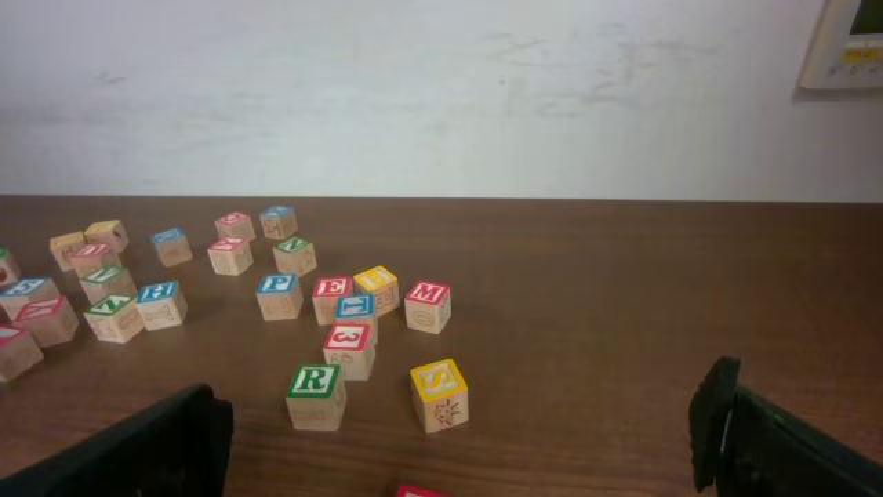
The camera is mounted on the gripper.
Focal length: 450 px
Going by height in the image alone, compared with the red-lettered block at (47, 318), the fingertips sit lower.
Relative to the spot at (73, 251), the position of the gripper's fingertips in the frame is lower.
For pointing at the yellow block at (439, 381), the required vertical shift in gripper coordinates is down.
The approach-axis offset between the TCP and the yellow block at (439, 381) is 15.8 centimeters.
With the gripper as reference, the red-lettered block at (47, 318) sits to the left.
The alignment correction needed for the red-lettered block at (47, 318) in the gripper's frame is 33.6 centimeters left and 14.2 centimeters down.
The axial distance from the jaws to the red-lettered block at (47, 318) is 24.6 centimeters.
